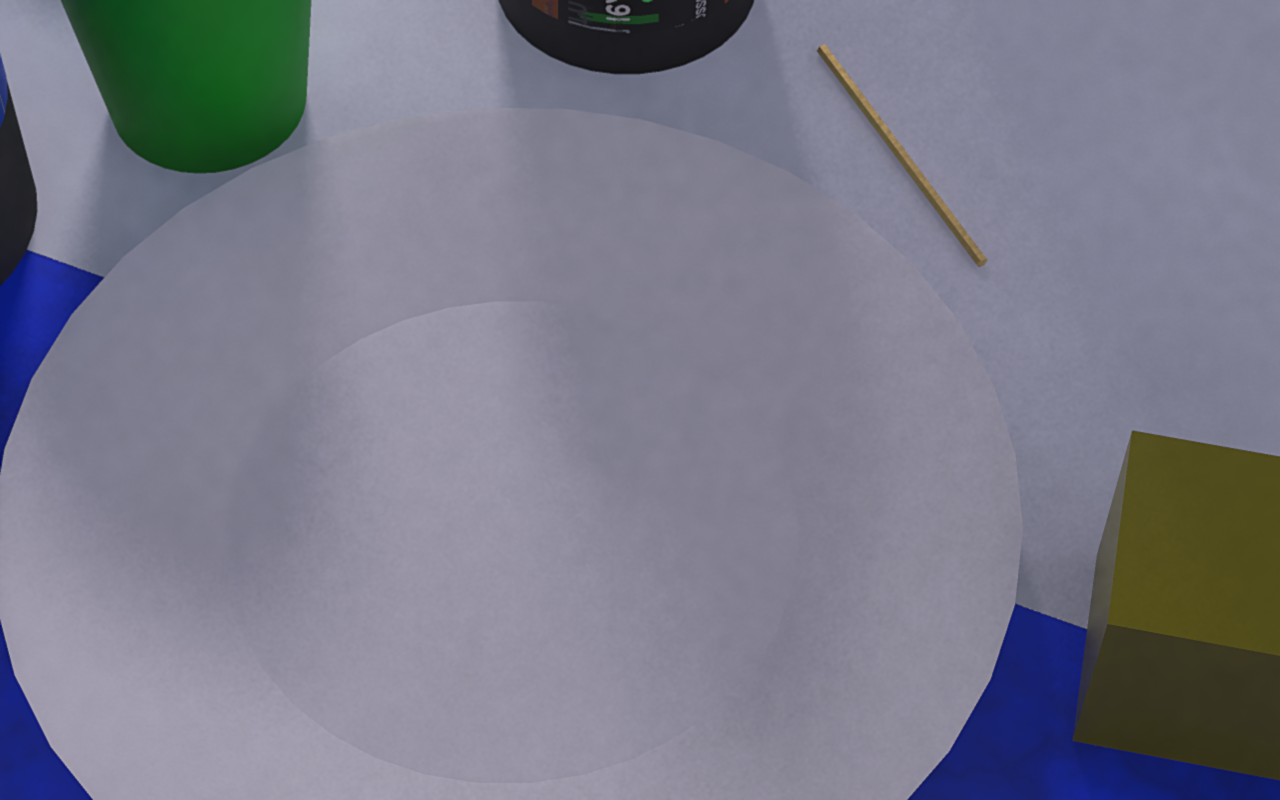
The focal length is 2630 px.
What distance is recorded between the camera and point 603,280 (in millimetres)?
614

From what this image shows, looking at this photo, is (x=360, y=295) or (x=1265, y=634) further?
(x=360, y=295)

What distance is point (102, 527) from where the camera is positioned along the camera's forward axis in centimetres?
56.5

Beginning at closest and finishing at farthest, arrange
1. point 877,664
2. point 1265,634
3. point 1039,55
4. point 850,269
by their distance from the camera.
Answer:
point 1265,634 → point 877,664 → point 850,269 → point 1039,55

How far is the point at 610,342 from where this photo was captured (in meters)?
0.607

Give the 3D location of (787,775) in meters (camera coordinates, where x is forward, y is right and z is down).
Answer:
(0.532, 0.030, 0.076)

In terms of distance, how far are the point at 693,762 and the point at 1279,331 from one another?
182 millimetres

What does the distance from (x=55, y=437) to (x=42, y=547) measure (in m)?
0.028

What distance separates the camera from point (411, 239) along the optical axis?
2.021 ft

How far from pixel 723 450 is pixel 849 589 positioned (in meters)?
0.047

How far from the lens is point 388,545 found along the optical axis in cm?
57.3

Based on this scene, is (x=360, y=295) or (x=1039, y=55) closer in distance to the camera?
(x=360, y=295)

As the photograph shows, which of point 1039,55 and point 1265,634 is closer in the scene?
point 1265,634

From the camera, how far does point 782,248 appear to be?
610 mm

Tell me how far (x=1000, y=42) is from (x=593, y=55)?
0.104 m

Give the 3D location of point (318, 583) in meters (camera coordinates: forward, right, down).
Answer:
(0.568, -0.069, 0.040)

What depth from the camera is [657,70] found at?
66.2cm

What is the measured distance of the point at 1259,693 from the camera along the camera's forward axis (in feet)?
1.712

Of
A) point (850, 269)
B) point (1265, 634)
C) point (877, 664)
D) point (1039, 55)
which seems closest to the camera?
point (1265, 634)

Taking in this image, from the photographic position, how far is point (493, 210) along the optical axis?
62.0 cm

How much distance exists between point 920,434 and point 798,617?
51mm

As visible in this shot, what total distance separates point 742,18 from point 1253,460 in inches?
7.84

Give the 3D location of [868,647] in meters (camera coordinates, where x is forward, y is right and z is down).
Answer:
(0.551, 0.048, 0.052)
